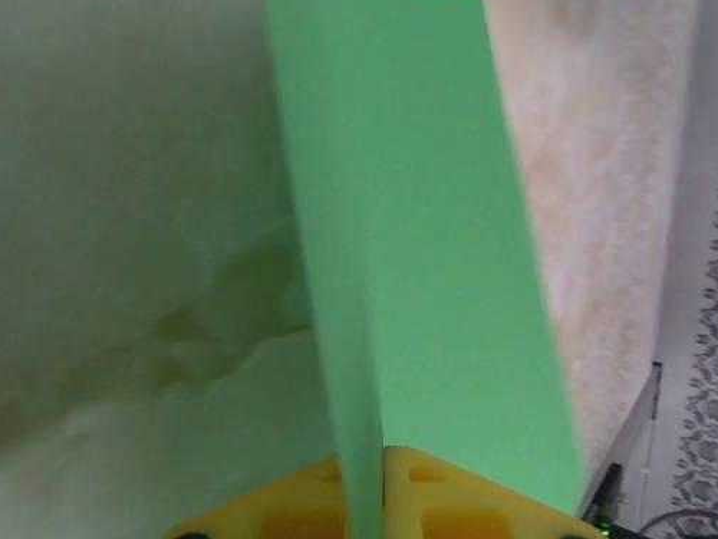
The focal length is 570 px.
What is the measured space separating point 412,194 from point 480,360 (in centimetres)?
8.5

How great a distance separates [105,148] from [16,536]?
0.227 ft

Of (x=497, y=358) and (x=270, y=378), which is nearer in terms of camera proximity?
(x=270, y=378)

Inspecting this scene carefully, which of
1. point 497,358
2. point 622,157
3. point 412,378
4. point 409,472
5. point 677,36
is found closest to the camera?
point 409,472

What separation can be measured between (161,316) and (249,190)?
0.034m

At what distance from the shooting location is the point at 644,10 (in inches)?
14.74

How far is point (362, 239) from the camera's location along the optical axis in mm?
160

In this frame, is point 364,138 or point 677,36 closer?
point 364,138

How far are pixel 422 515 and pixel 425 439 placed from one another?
0.132m

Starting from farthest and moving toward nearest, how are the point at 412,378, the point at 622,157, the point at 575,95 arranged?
1. the point at 622,157
2. the point at 575,95
3. the point at 412,378

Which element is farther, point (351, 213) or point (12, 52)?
point (351, 213)

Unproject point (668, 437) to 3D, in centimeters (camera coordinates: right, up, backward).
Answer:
(40.5, -22.0, -72.1)

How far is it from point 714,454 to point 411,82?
2.418 feet

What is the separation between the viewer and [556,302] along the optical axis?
31.9 centimetres

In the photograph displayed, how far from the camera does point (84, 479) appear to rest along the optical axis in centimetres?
10.7

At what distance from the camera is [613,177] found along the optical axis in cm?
37.7

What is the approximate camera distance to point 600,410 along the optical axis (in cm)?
46.1

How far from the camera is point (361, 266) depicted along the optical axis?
0.161m

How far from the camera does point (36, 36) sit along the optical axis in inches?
3.51

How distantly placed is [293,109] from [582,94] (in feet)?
0.728

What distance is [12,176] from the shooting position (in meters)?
0.090

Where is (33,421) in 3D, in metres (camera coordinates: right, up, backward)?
(-0.056, -0.026, -0.098)

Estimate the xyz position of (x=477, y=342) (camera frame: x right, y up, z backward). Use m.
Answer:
(0.047, -0.029, -0.225)
